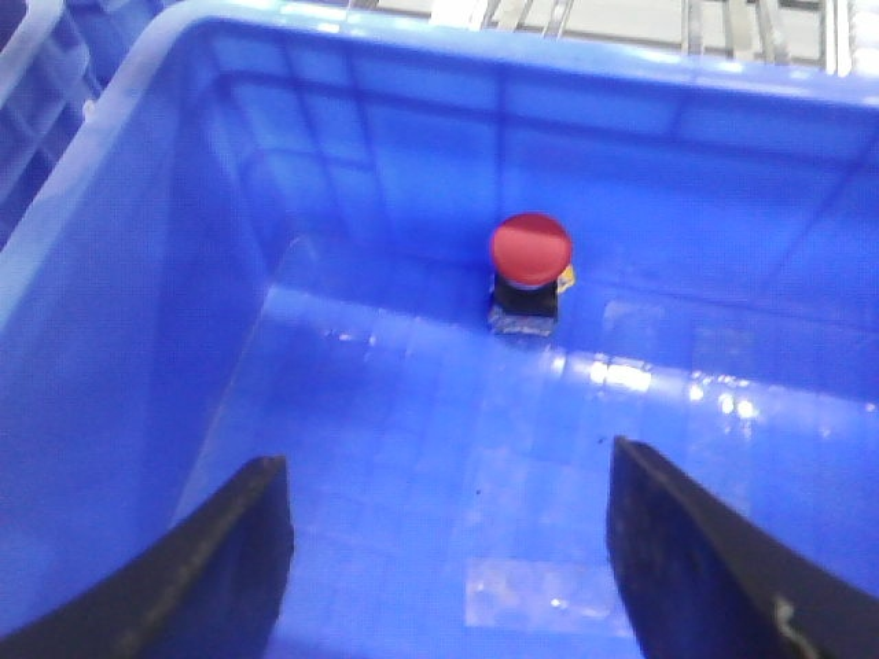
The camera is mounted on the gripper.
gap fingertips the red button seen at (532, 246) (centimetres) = 20.4
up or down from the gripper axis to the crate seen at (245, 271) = down
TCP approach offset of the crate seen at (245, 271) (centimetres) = 25.1
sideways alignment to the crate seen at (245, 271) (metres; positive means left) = 0.105
